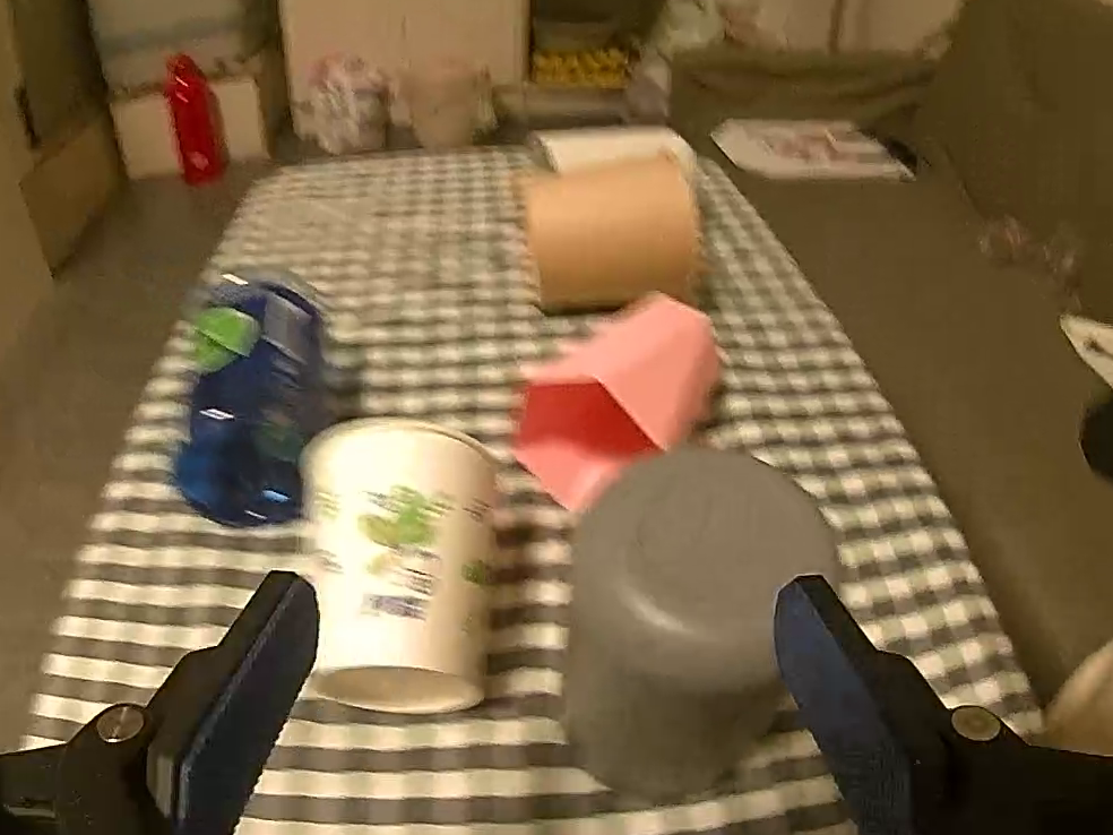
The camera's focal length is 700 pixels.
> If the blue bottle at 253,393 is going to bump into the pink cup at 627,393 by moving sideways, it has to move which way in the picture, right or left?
right
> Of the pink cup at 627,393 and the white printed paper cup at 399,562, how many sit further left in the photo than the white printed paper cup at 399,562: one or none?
none
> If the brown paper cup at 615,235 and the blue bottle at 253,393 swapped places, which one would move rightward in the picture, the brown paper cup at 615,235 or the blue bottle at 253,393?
the blue bottle
